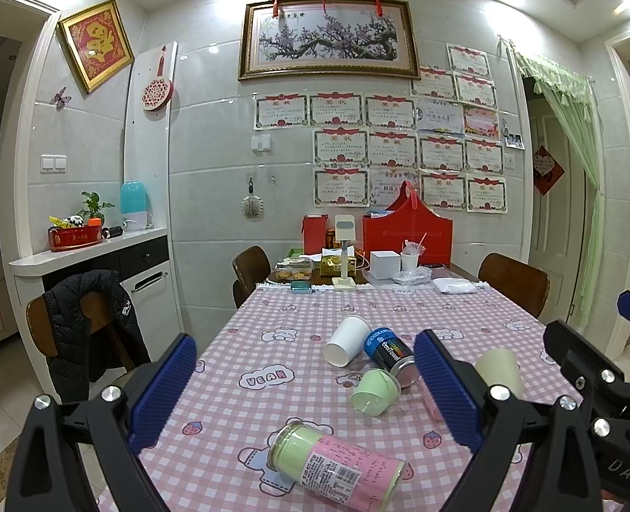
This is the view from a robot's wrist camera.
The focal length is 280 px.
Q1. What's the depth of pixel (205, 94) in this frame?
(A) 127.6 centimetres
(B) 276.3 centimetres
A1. (A) 127.6 centimetres

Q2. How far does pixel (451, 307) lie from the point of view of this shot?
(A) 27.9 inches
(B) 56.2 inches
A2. (A) 27.9 inches

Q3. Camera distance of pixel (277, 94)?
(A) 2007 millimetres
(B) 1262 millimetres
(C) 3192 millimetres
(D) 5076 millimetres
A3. (B) 1262 millimetres

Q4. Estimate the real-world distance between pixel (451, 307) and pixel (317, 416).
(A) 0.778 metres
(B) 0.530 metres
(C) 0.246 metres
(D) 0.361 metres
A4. (B) 0.530 metres

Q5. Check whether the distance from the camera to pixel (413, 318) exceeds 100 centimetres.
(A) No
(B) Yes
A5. (A) No

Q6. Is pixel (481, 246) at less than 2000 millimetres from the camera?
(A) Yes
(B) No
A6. (A) Yes

